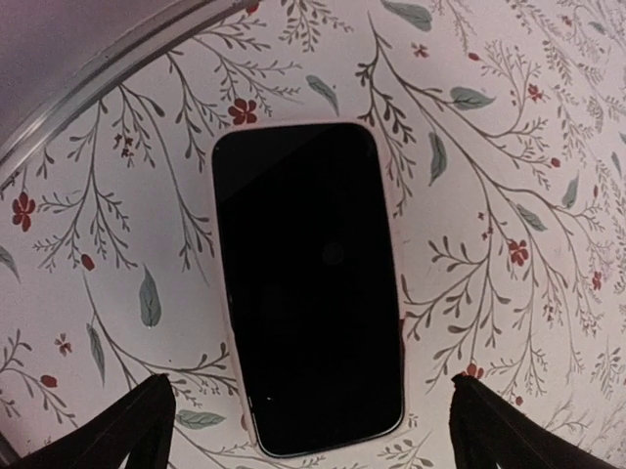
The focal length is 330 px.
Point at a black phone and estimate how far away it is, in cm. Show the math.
Location: (307, 282)
Opposite edges: (227, 298), (395, 277)
Apparent size = sqrt((395 - 227)^2 + (298 - 277)^2) = 169 px
True size ≈ 7.0 cm
Depth = focal length * true size / apparent size = 330 * 7.0 / 169 = 13.7 cm
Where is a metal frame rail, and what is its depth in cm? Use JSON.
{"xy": [88, 92], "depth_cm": 13.2}
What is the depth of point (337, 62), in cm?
15.1
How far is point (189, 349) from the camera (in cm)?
13.5
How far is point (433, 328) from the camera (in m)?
0.153
